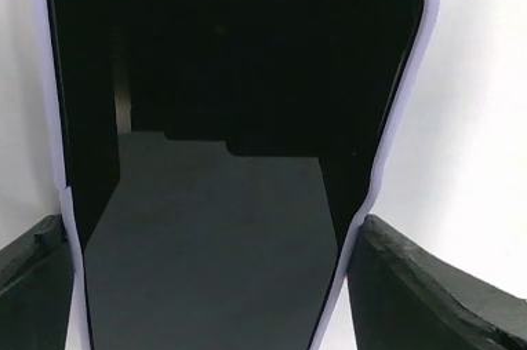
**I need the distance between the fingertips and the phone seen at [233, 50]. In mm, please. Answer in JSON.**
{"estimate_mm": 61}

